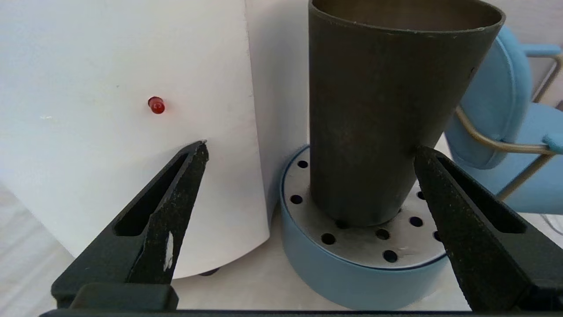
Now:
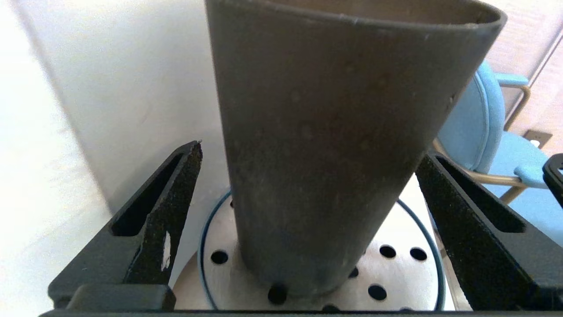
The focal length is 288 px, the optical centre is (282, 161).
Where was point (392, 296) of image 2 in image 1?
[427, 224]
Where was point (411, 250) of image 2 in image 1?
hidden
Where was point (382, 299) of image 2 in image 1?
[419, 226]
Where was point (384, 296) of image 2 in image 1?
[421, 224]
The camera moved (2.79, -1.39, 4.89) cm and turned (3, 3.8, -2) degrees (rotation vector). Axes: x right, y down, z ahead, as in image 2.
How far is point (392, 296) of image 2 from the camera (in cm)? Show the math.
Same point in image 1: (427, 224)
Lens distortion: small
Without the rotation = (427, 224) rotated by (-3, -3.8, 2) degrees = (403, 242)
Disparity in y = 242 - 296 = -54 px
Pixels from centre = 242 - 161 = 81 px
Depth = (focal length * move down - pixels from centre * move ahead) / disparity = (288 * (-1.39) - 81 * 4.89) / (-54) = (-400.32 - 396.09) / (-54) = -796.41 / (-54) = 14.7 cm
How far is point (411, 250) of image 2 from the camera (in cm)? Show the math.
Same point in image 1: hidden, so can't triangulate
Depth ≈ 16.9 cm
